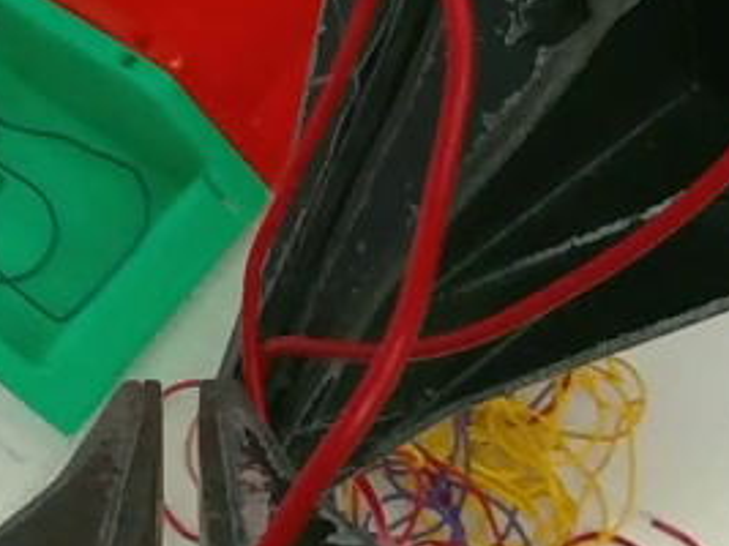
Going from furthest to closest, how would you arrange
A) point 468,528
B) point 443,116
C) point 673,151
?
point 468,528
point 673,151
point 443,116

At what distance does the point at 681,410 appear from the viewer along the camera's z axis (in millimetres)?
443

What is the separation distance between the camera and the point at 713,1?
0.427 feet

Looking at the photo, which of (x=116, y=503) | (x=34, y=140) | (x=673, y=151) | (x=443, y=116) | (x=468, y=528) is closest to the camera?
(x=116, y=503)

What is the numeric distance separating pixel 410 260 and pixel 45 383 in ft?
1.01

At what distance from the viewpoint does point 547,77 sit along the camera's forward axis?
113 millimetres

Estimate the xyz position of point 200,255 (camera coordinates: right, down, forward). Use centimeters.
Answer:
(-6.2, -0.7, 43.7)

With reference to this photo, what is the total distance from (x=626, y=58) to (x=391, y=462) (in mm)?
310

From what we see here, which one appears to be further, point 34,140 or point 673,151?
point 34,140

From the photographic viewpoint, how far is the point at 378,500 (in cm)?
42.7

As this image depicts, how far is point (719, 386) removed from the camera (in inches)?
17.57

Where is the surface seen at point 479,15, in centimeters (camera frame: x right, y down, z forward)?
(1.1, -2.5, 11.6)

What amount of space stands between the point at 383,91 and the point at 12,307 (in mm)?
362

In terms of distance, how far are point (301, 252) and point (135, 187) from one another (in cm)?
35.6

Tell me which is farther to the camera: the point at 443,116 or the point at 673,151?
the point at 673,151

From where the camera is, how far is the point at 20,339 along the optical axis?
0.44 metres

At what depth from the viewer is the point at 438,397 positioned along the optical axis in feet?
0.51

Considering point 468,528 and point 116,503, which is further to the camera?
point 468,528

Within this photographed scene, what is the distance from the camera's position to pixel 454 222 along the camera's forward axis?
0.438 ft

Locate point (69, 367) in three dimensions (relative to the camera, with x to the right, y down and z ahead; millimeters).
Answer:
(-106, 34, 413)

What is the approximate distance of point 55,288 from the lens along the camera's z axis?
467 mm

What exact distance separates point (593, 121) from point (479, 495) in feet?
1.00

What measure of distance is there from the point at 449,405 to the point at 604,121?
0.138ft
